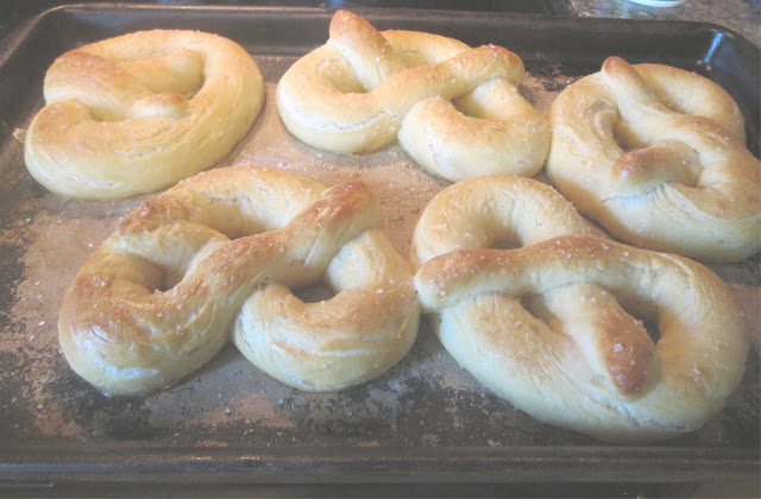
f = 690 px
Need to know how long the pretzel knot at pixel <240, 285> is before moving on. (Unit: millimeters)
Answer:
150 mm
